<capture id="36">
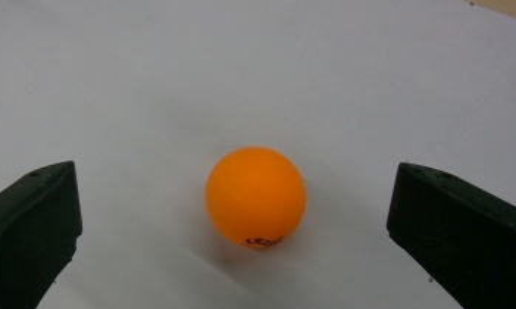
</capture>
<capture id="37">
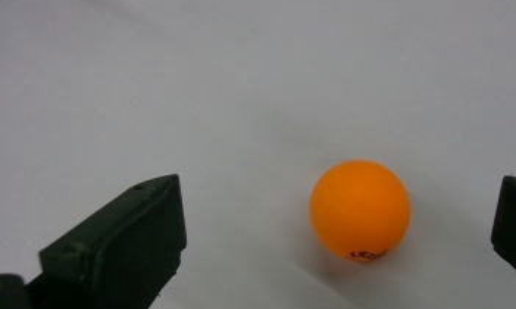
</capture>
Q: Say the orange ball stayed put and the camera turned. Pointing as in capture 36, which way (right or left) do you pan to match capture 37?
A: Left.
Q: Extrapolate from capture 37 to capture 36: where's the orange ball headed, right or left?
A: Left.
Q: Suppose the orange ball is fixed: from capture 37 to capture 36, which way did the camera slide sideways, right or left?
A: Right.
